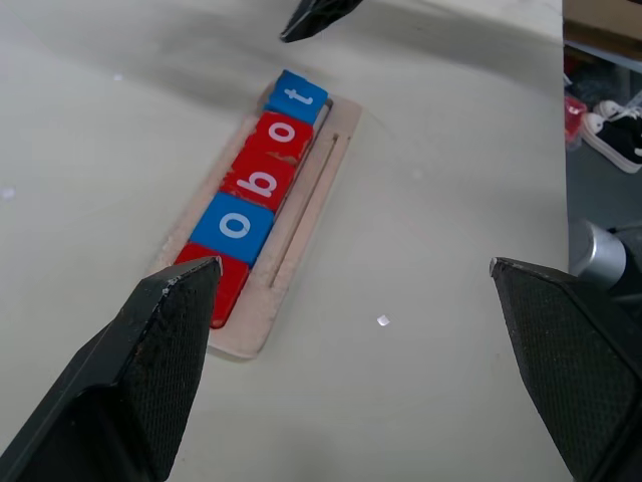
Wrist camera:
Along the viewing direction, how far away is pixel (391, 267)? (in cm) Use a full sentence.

Pixel (391, 267) is at a depth of 20.1 centimeters.

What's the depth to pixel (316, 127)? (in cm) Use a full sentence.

The z-distance from the camera to pixel (316, 127) is 23.6 centimeters.

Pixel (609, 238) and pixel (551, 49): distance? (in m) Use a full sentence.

Pixel (609, 238) and pixel (551, 49) are 0.178 meters apart.

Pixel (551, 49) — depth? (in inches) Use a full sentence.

In this image, the depth of pixel (551, 49) is roughly 13.1 inches.

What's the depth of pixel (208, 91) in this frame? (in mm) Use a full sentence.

Pixel (208, 91) lies at roughly 241 millimeters from the camera.

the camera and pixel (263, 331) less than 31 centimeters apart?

yep

